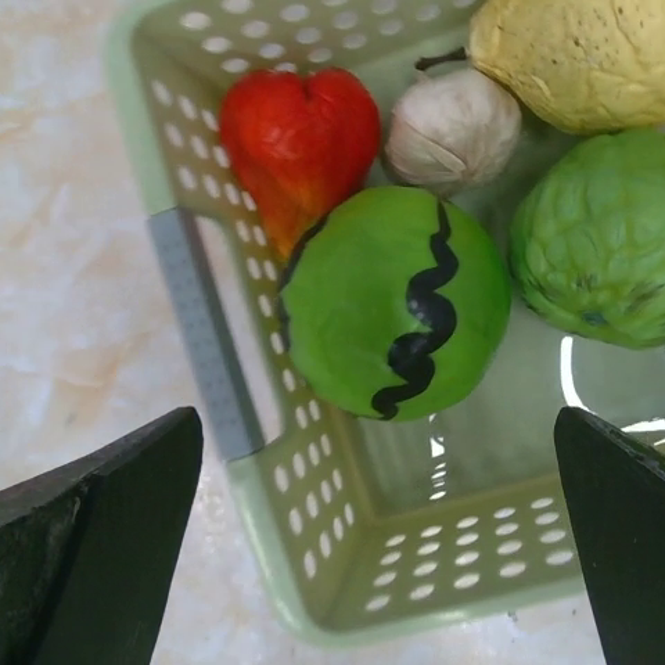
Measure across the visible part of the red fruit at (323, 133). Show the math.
Physical size ≈ 5.7 cm
Edges: (239, 181), (375, 104)
Size in pixels = √((375 − 239)² + (181 − 104)²) = 156 px
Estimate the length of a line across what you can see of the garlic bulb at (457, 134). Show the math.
Physical size ≈ 4.4 cm
Edges: (397, 104), (507, 159)
Size in pixels = √((507 − 397)² + (159 − 104)²) = 123 px
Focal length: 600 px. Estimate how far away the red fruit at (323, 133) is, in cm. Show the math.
Distance = focal length × physical size ÷ size in pixels = 600 × 5.7 ÷ 156 = 21.9 cm
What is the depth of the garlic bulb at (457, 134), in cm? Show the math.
Distance = focal length × physical size ÷ size in pixels = 600 × 4.4 ÷ 123 = 21.5 cm
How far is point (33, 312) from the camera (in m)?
0.29
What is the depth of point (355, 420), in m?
0.26
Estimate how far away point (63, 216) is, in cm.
28.2
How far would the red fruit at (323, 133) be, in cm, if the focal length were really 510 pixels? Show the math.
Distance = focal length × physical size ÷ size in pixels = 510 × 5.7 ÷ 156 = 18.6 cm
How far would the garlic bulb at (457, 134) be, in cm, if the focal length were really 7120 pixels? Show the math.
Distance = focal length × physical size ÷ size in pixels = 7120 × 4.4 ÷ 123 = 254.7 cm
